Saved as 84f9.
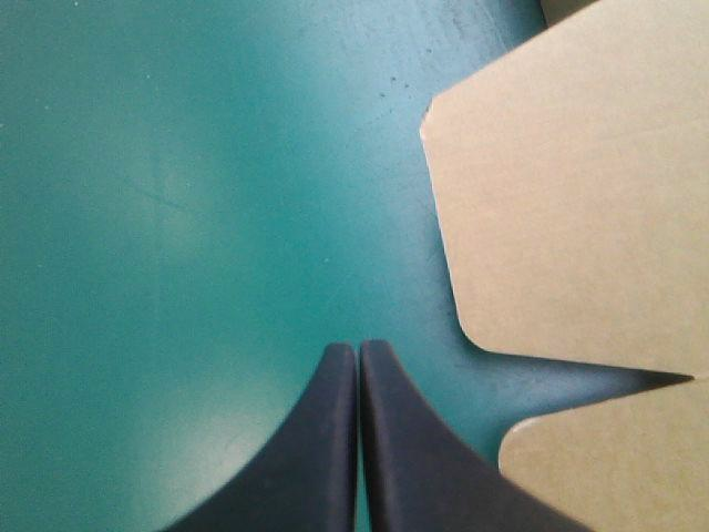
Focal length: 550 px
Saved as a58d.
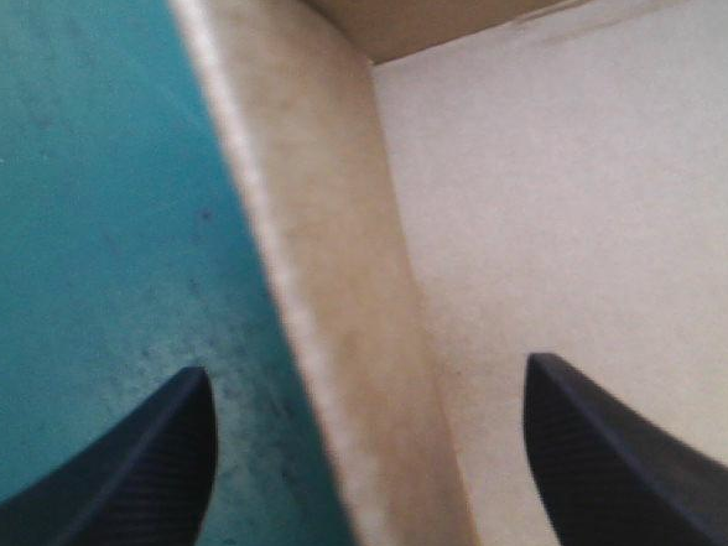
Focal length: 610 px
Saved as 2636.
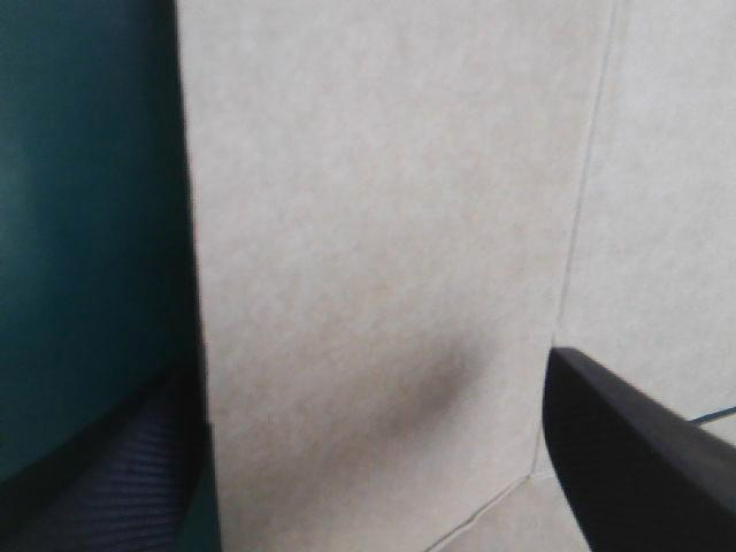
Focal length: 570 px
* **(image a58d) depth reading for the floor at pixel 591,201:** 149 mm
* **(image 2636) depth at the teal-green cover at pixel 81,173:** 99 mm
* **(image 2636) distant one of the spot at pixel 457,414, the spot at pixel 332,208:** the spot at pixel 457,414
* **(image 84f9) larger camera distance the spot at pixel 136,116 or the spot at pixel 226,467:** the spot at pixel 136,116
